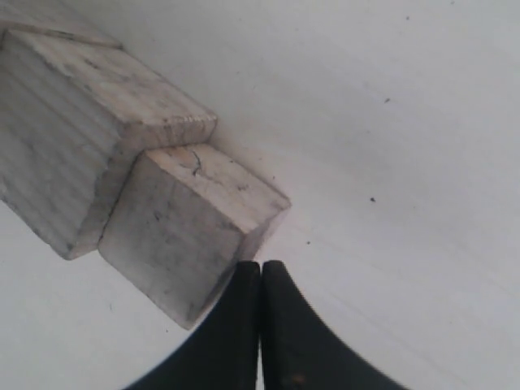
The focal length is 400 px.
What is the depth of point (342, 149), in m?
0.13
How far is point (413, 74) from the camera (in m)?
0.12
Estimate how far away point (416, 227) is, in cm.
12.6
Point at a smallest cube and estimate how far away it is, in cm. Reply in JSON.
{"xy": [186, 239], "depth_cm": 11.0}
